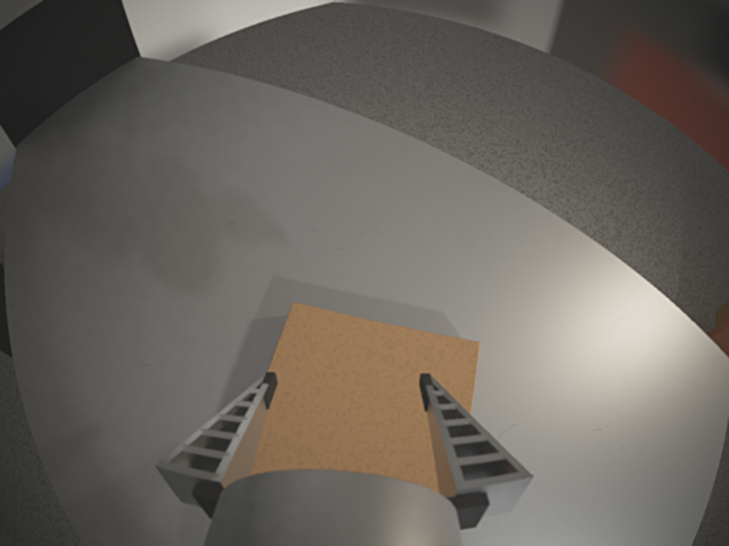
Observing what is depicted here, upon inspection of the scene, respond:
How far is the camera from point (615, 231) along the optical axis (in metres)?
1.33

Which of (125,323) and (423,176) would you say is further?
(423,176)

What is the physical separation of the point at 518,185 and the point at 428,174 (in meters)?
1.35

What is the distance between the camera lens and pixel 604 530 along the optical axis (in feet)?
0.52

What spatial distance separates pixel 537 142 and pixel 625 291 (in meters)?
1.84

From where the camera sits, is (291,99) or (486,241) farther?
(291,99)

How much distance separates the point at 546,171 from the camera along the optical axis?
5.109ft

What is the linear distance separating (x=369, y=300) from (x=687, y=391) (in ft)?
1.29

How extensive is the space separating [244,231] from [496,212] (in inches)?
11.37

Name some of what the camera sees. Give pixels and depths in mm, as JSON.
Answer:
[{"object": "box", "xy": [359, 395], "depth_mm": 221}]

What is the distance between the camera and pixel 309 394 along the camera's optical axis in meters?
0.22

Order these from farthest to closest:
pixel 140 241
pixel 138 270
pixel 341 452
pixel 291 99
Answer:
pixel 291 99 → pixel 140 241 → pixel 138 270 → pixel 341 452

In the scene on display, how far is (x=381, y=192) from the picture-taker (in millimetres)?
363

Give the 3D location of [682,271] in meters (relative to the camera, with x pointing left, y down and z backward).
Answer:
(-1.837, -0.010, -1.188)

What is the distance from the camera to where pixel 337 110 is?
469 mm

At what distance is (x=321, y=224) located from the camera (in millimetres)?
339

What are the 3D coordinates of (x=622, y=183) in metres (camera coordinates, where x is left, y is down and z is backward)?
(-1.680, -0.582, -1.547)

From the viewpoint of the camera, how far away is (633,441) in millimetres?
200
